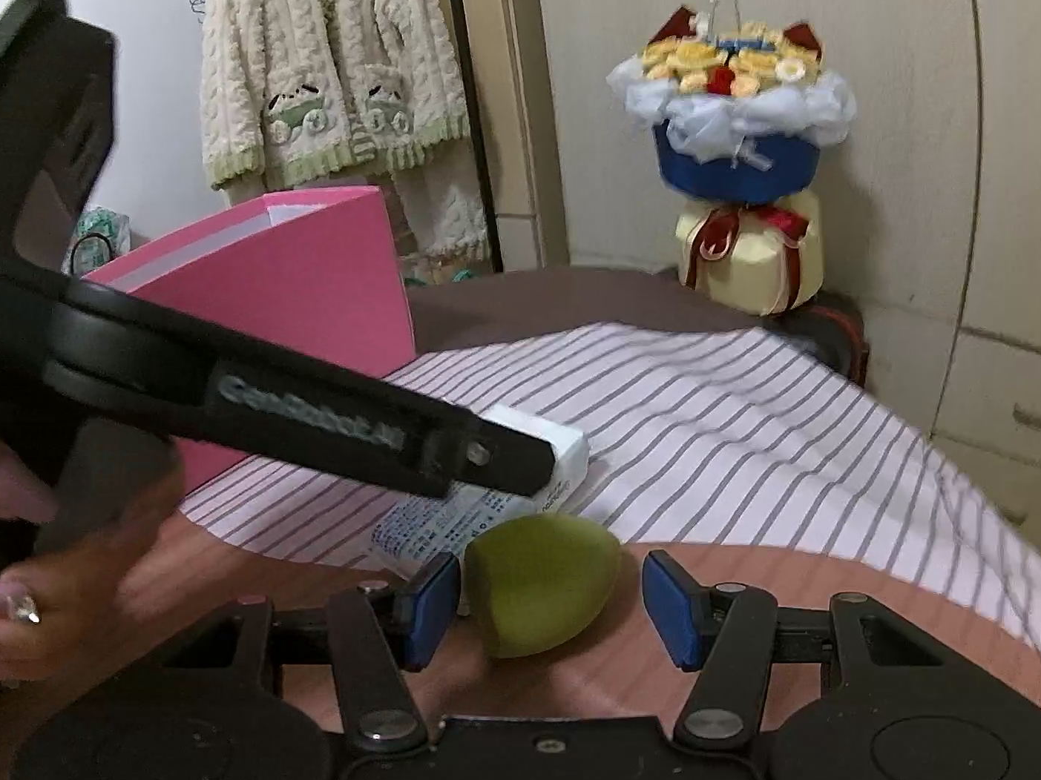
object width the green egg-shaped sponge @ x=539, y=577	2 inches.
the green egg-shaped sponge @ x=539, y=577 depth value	6 inches.
